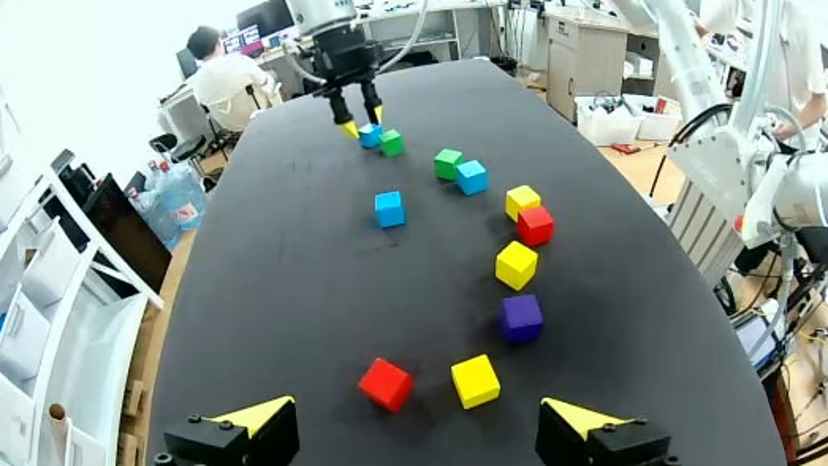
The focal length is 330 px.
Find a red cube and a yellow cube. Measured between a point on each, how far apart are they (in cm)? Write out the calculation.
Red cube: at (385, 384), depth: about 25.5 cm
Yellow cube: at (475, 381), depth: about 24.6 cm
Gap across the image: about 7.0 cm
Depth gap = 25.5 - 24.6 = 0.9 cm
Distance = sqrt(gap across the image^2 + depth gap^2) = sqrt(7.0^2 + 0.9^2) = 7.1 cm
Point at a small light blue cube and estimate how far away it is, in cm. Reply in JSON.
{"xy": [388, 202], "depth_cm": 39.0}
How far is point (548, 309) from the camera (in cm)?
30.5
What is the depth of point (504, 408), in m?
0.256
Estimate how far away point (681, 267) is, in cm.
30.2
